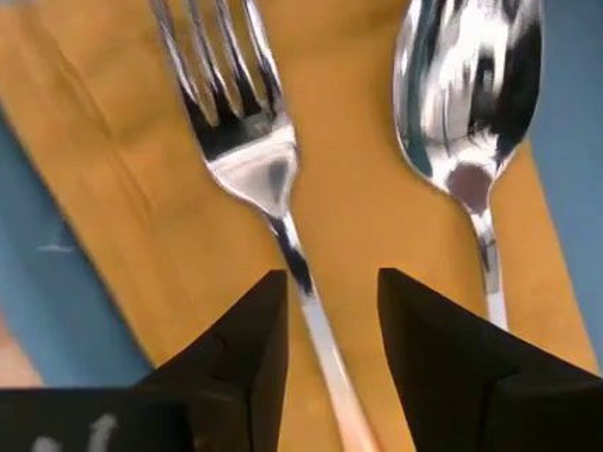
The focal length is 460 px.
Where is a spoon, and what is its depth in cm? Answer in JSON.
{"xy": [473, 73], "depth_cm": 11.7}
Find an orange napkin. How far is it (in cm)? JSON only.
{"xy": [115, 157], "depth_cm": 12.0}
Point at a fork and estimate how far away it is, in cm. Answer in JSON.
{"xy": [248, 157], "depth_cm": 11.9}
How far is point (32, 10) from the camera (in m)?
0.111
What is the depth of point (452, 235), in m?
0.131
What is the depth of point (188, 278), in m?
0.127
